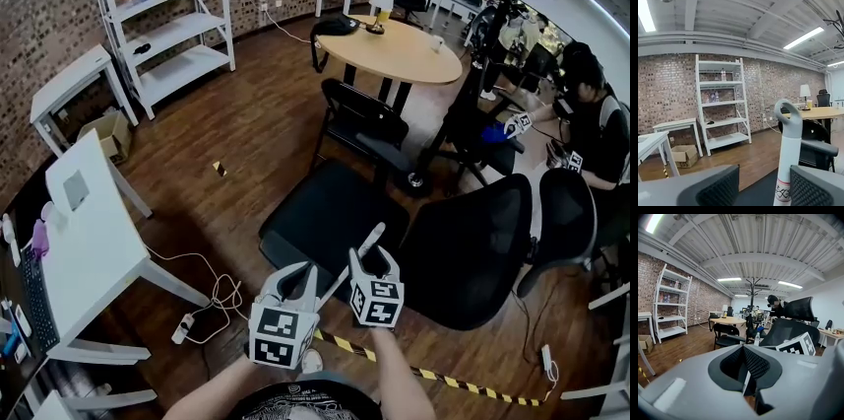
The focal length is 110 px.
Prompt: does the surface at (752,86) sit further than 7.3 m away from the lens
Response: No

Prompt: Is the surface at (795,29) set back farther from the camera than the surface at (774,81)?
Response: No

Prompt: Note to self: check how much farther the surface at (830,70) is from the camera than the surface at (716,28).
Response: The gap is 1.41 m.

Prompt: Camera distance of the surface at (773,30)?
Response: The camera is 2.69 m from the surface at (773,30).

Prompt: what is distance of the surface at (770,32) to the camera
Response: It's roughly 2.77 m from the lens.

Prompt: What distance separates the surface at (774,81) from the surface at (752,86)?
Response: Roughly 0.86 m.

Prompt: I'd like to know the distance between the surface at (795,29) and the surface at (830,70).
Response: It's about 3.17 m.

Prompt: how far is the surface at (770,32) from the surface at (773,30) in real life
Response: The distance is about 0.08 m.

